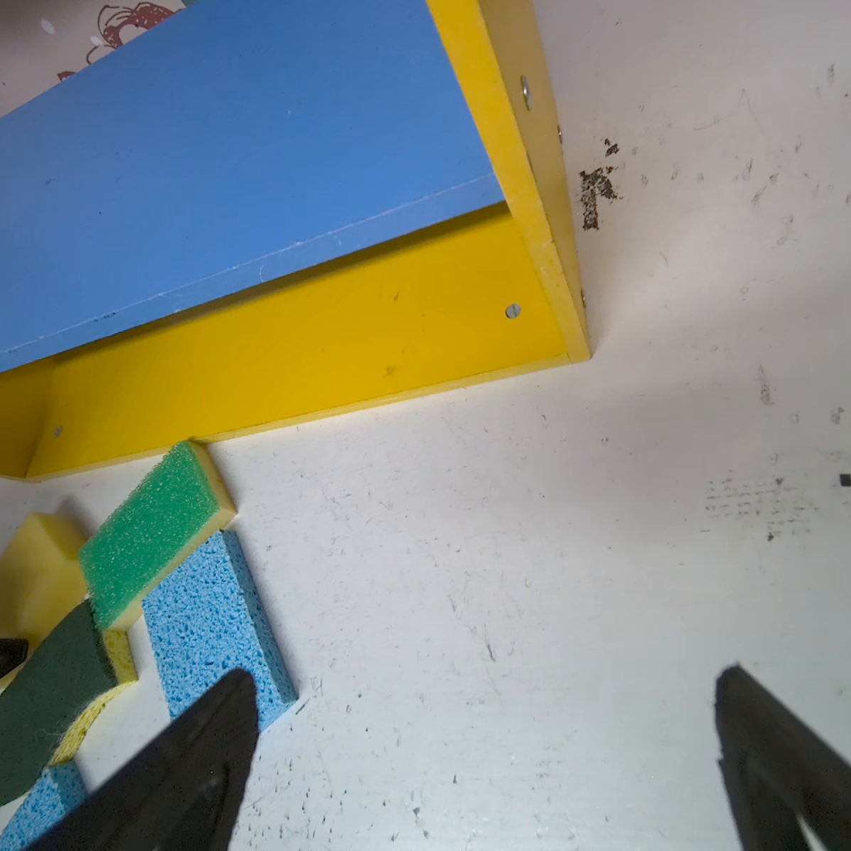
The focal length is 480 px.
Pulling a blind down over this picture from the top, which disappears first: the green sponge located at (179, 506) or the light blue sponge located at (212, 636)?
the green sponge
Would the green sponge located at (179, 506) be in the half of this photo touching the neighbouring image if the neighbour went on the left?
yes
Relative to the green sponge located at (179, 506), is the camera's pointing error a rightward one?
yes
Zoomed in at the bottom of this image and scrolling up, which of the green sponge located at (179, 506) or the light blue sponge located at (212, 636) comes into view first?
the light blue sponge
